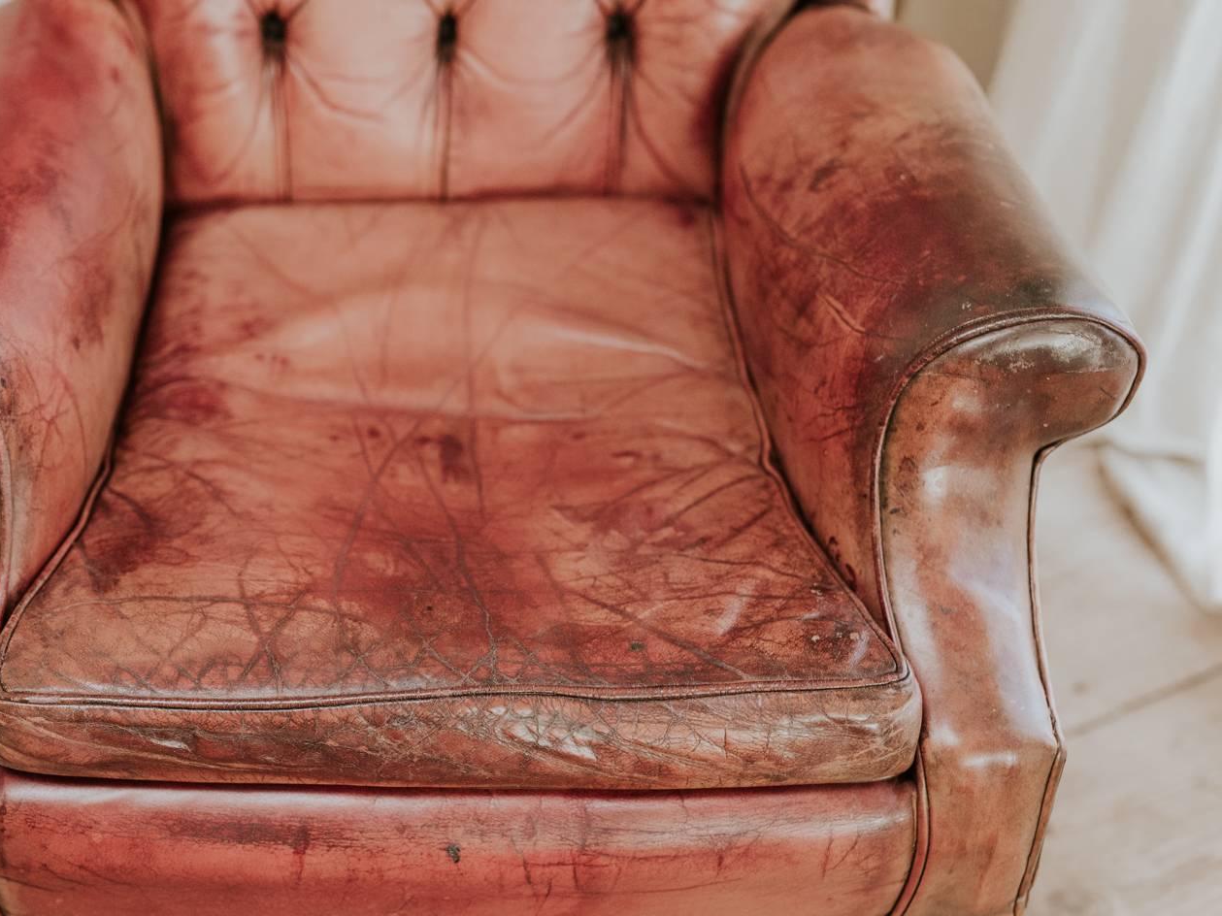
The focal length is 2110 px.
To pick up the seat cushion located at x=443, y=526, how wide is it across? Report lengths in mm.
470mm
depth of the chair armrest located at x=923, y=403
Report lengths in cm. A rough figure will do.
127cm
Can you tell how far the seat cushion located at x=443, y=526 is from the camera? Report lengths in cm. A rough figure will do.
138cm
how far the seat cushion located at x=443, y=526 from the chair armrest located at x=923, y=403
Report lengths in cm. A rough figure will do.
32cm
